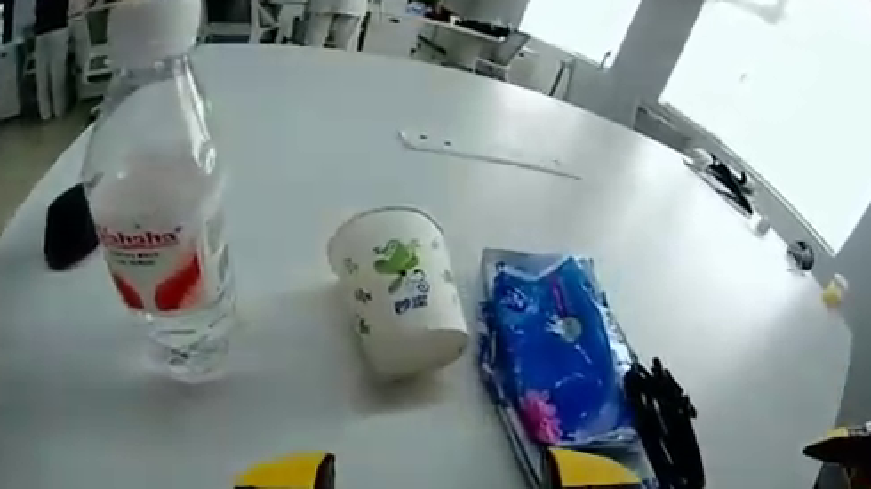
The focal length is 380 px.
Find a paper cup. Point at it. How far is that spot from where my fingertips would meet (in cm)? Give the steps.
Where the fingertips would meet: at (431, 434), depth ≈ 12.4 cm
Paper cup: at (386, 253), depth ≈ 19.3 cm
Forward = object depth - fingertip depth = 19.3 - 12.4 = 6.9 cm
Right of the fingertips ≈ -2.4 cm
Down from the fingertips ≈ -6.9 cm
Straight-line distance = √(forward² + right² + down²) = √(6.9² + (-2.4)² + (-6.9)²) = 10.0 cm
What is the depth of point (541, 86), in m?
3.406
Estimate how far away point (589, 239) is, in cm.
40.5
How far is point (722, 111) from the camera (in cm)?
186.3
